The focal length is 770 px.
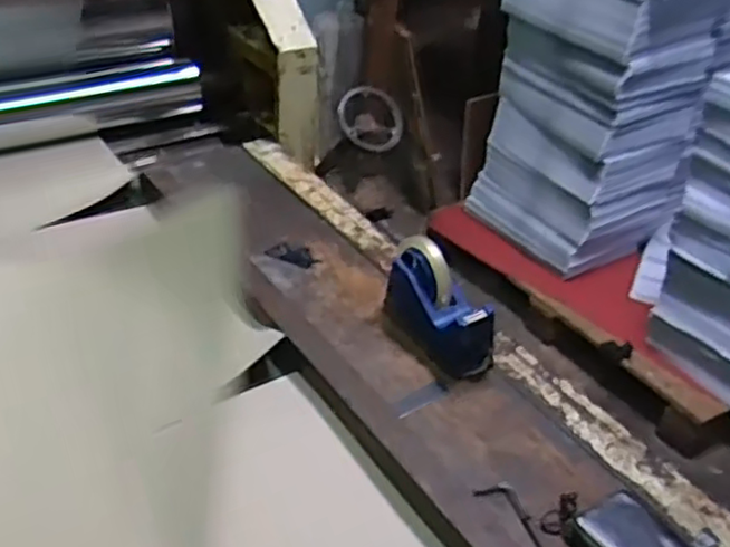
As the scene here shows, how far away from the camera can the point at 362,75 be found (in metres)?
2.665

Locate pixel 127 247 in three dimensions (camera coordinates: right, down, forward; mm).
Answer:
(-333, -37, 1084)

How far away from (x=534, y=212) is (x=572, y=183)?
6.08 inches

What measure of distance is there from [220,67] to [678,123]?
1.334 m

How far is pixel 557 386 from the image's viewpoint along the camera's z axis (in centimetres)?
90.6

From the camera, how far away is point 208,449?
33.64 inches

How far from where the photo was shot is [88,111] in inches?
52.76

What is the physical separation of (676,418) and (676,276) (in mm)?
366

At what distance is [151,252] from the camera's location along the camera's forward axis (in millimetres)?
1073

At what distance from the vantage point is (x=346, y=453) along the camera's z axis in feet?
2.611

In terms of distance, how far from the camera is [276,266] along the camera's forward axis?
1.067 m

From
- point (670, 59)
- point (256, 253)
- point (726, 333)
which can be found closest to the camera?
point (256, 253)

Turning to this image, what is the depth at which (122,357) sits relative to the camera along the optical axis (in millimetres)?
1018

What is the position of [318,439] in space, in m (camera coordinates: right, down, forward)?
(-0.049, 0.176, 0.822)

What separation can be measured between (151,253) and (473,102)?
5.899 feet

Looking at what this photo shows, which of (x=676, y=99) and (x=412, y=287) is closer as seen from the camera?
(x=412, y=287)

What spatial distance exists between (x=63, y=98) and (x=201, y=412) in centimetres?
75.0

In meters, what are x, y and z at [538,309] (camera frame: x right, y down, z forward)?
(0.493, 0.103, 2.195)

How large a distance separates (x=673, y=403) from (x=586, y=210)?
608mm

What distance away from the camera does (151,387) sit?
3.087 feet

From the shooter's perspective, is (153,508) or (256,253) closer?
(153,508)

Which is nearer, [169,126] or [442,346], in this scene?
[442,346]

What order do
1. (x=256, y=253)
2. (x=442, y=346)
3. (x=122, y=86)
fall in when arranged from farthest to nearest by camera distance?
(x=122, y=86), (x=256, y=253), (x=442, y=346)
